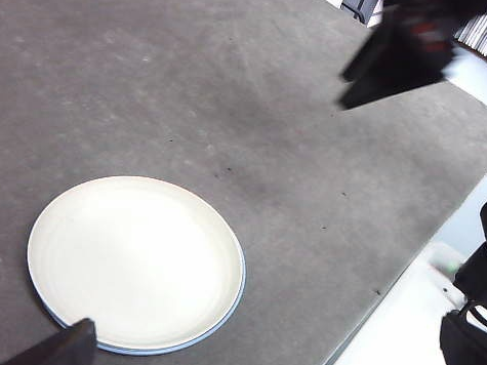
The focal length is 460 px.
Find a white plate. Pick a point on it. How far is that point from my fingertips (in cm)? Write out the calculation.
Where the fingertips would meet: at (273, 328), depth ≈ 12.3 cm
White plate: at (133, 254), depth ≈ 48.3 cm
Ahead = object depth - fingertip depth = 48.3 - 12.3 = 36.0 cm
Right of the fingertips ≈ -14.2 cm
Down from the fingertips ≈ 1.0 cm
Distance = sqrt(ahead^2 + right^2 + down^2) = sqrt(36.0^2 + (-14.2)^2 + 1.0^2) = 38.7 cm
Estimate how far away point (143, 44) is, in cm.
75.4
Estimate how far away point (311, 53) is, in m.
0.902
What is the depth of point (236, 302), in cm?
48.0
